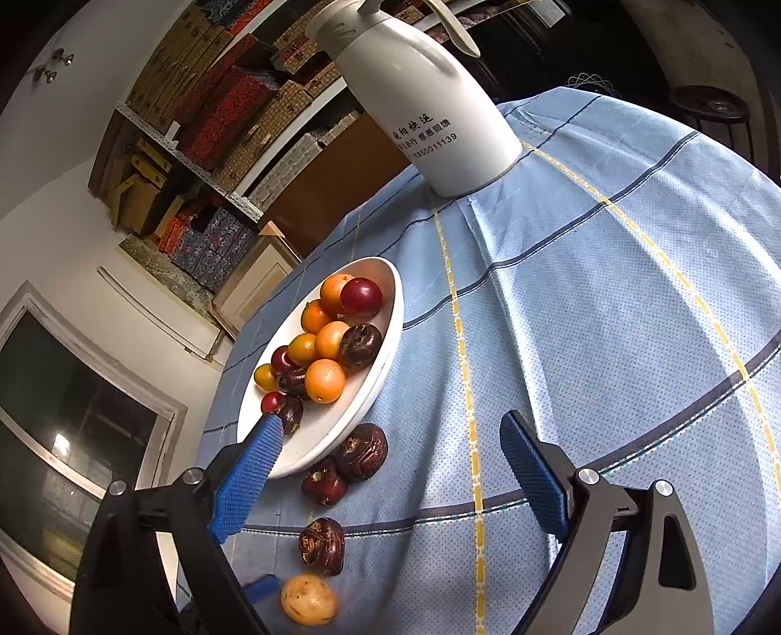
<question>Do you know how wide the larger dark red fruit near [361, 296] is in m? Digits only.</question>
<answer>0.040</answer>
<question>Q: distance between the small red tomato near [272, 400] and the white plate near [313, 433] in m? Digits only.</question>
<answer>0.077</answer>
